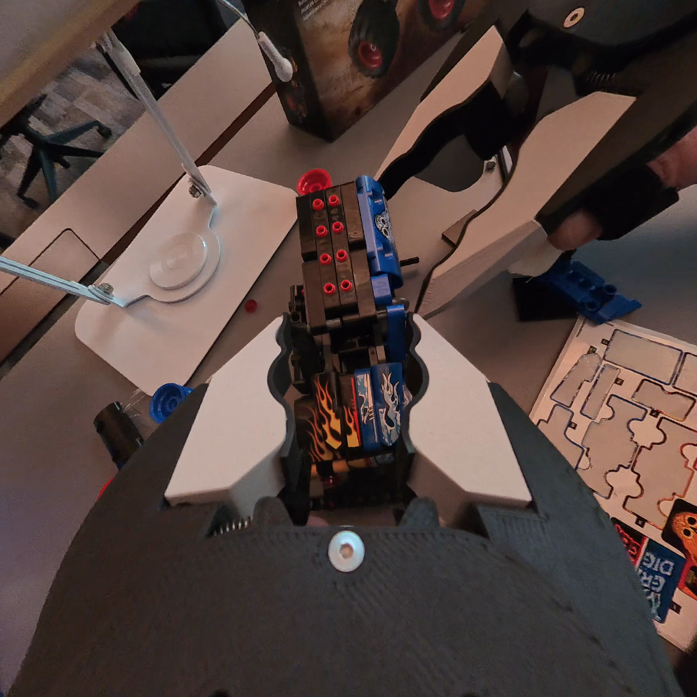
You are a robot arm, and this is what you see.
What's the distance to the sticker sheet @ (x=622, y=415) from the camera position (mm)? 166 millimetres
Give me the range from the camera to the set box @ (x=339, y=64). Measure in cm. 24.7 centimetres
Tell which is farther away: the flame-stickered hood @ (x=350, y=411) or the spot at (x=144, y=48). the spot at (x=144, y=48)
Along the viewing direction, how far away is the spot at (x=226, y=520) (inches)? 2.5 inches
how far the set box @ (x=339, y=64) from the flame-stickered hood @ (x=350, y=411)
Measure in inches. 11.4 inches
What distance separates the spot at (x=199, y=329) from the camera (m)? 0.256 metres
